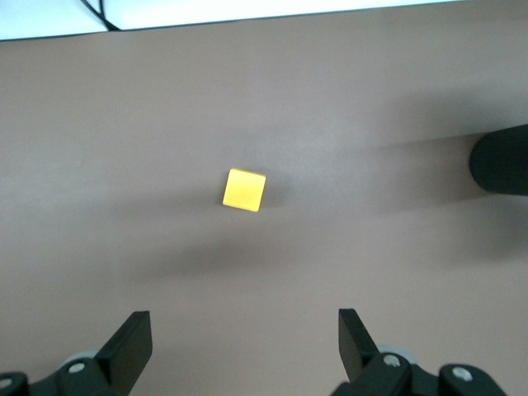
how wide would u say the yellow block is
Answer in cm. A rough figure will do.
around 5 centimetres
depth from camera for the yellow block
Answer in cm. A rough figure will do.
around 44 centimetres
